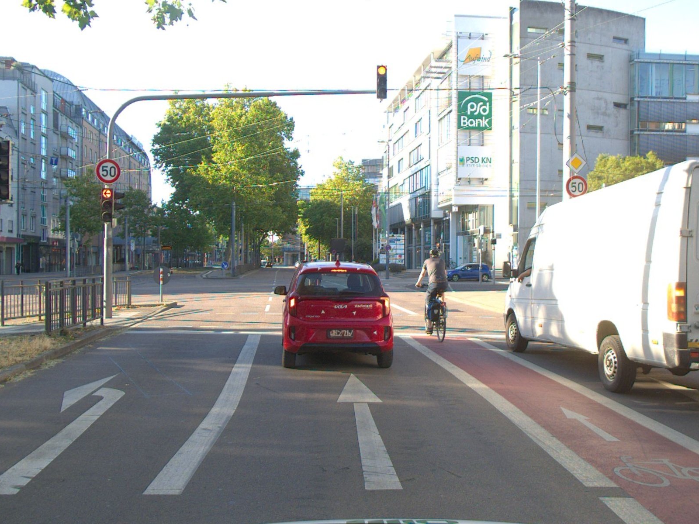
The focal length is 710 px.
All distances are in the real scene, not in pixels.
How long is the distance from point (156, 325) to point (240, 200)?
53377mm

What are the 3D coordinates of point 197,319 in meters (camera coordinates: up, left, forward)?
(-1.37, 3.79, 17.67)

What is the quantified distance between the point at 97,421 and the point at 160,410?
2.23 feet

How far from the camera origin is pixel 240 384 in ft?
28.4

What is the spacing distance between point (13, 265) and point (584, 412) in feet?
276

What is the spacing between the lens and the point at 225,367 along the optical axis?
33.1 feet

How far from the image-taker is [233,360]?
1080 centimetres

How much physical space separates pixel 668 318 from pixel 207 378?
18.2 ft

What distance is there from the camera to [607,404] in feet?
25.6

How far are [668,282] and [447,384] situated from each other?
2.85 m

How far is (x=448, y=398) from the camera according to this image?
7941 millimetres

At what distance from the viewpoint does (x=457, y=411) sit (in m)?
7.24

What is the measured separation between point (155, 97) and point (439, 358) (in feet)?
34.8

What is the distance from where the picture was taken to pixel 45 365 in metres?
10.1

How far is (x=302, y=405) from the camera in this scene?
24.7 feet

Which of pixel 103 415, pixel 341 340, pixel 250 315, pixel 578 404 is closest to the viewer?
pixel 103 415

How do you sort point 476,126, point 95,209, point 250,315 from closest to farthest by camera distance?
point 250,315
point 95,209
point 476,126

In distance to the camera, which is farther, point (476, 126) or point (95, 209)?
point (476, 126)

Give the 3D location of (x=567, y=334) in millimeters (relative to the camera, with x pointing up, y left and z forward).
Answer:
(-1025, -3218, 10371)

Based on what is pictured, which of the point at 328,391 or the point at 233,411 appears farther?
the point at 328,391

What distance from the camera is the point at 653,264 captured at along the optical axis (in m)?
7.82

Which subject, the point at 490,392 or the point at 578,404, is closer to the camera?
the point at 578,404

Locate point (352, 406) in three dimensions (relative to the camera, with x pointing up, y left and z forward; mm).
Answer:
(-1449, -33, 7436)
